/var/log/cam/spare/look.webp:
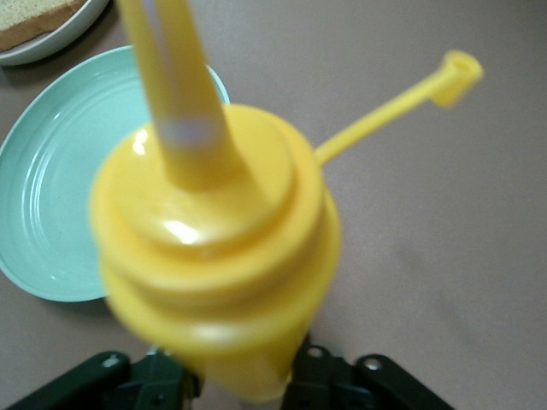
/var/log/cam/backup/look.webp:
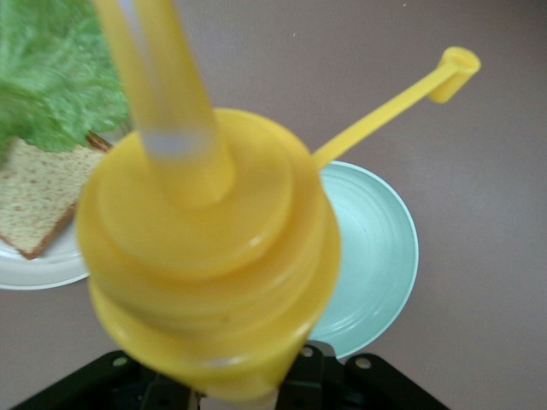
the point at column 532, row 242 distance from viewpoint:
365 mm
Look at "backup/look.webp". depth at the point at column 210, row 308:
71 mm
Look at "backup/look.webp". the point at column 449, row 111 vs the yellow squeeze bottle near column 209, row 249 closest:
the yellow squeeze bottle near column 209, row 249
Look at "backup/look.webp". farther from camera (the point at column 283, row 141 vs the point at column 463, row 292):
the point at column 463, row 292
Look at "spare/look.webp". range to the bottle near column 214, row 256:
66 mm
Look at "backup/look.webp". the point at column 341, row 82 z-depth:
296 mm
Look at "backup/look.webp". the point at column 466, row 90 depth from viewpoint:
316 mm
